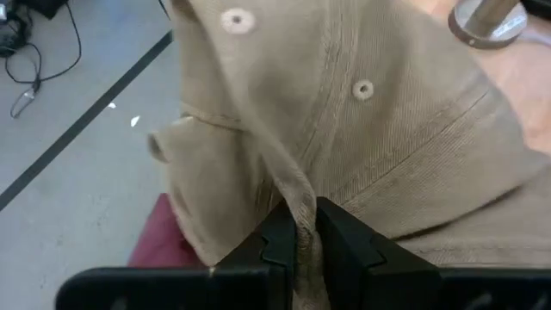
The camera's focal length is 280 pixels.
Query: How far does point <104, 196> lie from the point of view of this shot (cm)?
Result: Looking through the camera, point <104, 196> is about 125.6 cm away.
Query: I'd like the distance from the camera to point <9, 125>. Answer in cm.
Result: Point <9, 125> appears at a camera distance of 144.4 cm.
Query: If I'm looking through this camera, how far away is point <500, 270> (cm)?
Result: Point <500, 270> appears at a camera distance of 3.5 cm.
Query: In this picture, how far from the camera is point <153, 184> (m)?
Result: Looking through the camera, point <153, 184> is about 1.258 m away.
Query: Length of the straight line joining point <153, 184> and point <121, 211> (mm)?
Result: Point <121, 211> lies at a distance from point <153, 184> of about 175 mm.
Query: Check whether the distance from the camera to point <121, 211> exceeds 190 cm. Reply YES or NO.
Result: NO
